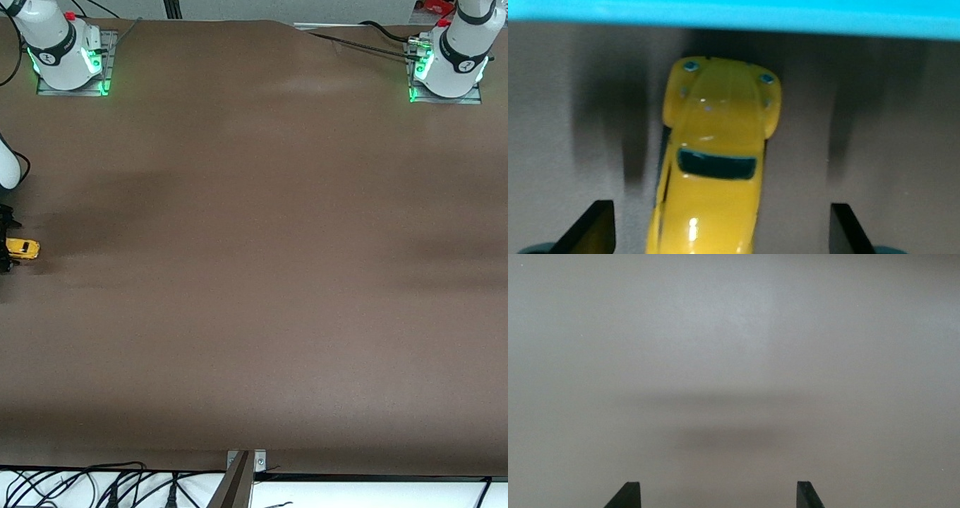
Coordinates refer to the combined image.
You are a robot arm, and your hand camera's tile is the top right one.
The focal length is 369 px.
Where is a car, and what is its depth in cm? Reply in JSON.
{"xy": [711, 175], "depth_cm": 13.4}
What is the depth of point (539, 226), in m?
0.171
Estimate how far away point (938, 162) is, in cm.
18.9
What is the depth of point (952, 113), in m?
0.185
